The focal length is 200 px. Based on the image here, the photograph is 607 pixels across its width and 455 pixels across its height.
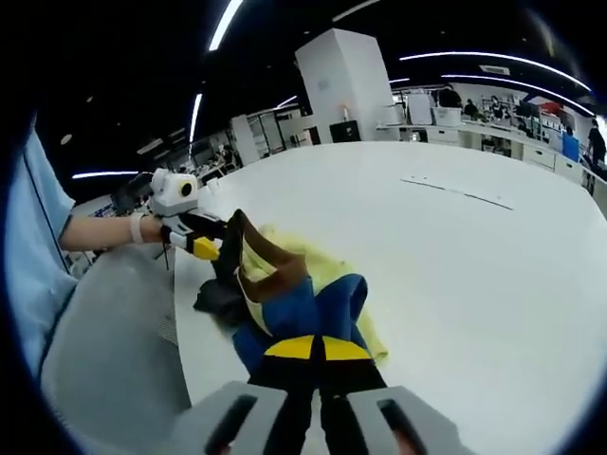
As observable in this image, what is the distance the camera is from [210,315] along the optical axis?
23.9 cm

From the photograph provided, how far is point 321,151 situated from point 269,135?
18.141 ft

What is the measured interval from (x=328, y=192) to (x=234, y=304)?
36.9 cm

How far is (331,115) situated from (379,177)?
276.2 centimetres

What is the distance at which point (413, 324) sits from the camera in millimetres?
164

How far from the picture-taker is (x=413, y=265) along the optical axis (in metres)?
0.23

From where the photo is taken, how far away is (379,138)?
8.271ft

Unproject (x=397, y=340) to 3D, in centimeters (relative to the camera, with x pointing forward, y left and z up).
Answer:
(15.7, -7.6, -8.8)

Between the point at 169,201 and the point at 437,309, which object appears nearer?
the point at 437,309

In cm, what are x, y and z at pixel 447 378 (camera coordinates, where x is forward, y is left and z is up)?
(10.9, -10.9, -11.0)

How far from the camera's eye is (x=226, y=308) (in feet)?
0.72

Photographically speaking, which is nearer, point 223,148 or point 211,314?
point 211,314

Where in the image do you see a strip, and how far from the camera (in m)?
[476, 197], 0.313 m

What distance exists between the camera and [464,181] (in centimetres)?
38.4

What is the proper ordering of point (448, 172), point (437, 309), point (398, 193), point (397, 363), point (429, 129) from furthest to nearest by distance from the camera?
point (429, 129) → point (448, 172) → point (398, 193) → point (437, 309) → point (397, 363)

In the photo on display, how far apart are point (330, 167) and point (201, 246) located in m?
0.62

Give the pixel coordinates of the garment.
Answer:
(303, 308)

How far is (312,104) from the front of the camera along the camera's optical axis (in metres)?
2.77

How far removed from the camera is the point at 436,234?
10.24 inches
